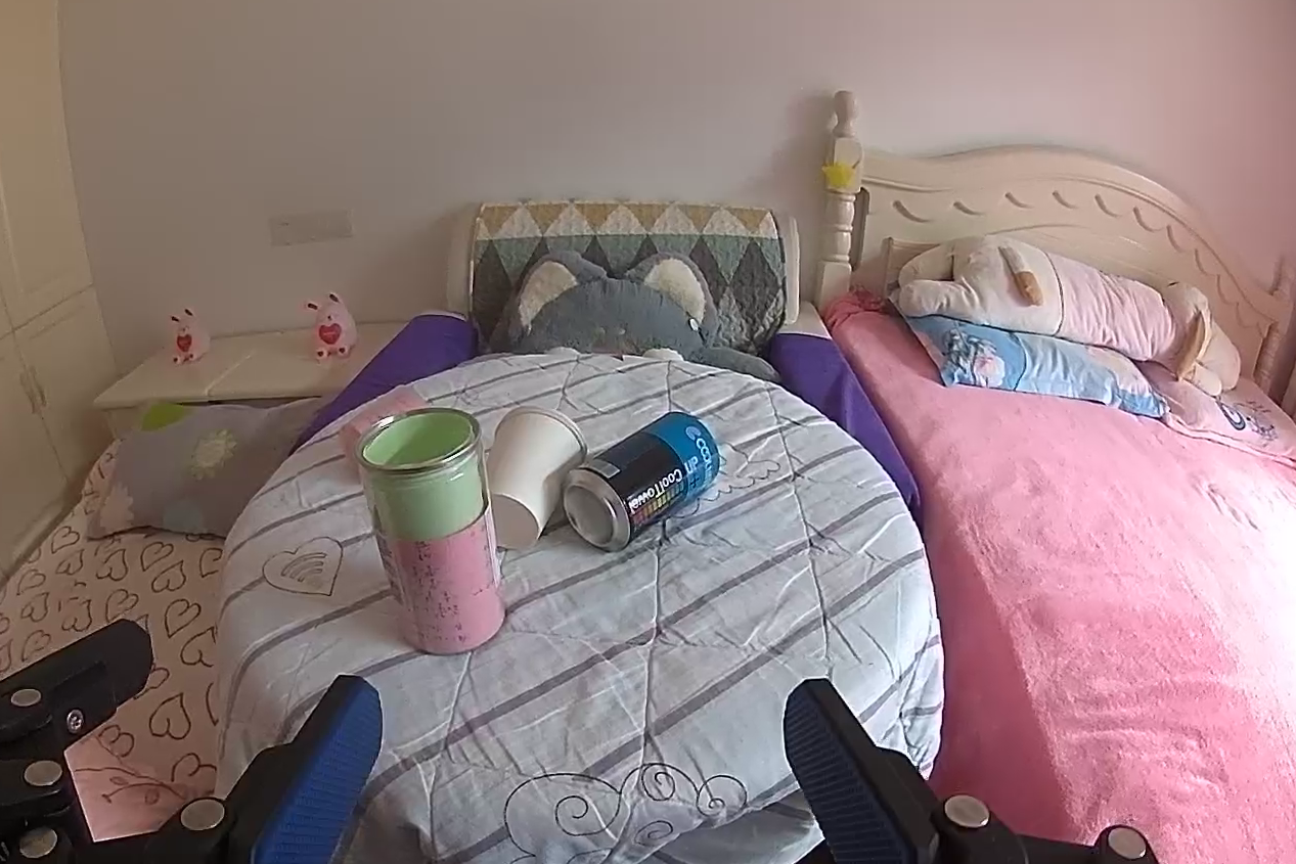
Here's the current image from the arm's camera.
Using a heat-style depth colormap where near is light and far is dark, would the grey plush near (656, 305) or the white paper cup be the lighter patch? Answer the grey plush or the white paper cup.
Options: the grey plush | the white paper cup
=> the white paper cup
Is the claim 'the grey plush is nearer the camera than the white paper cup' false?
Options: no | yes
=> yes
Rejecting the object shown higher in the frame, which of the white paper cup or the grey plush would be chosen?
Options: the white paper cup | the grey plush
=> the white paper cup
